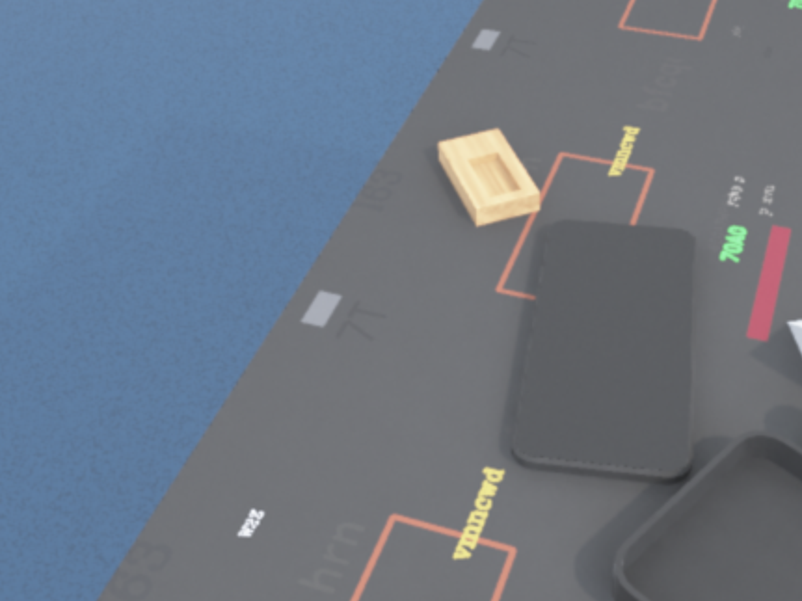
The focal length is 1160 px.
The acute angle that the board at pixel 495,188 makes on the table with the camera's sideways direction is 73 degrees.
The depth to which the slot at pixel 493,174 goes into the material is 0.5 cm.
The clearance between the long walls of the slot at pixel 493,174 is 1.8 cm.
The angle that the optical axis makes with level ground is 44 degrees.
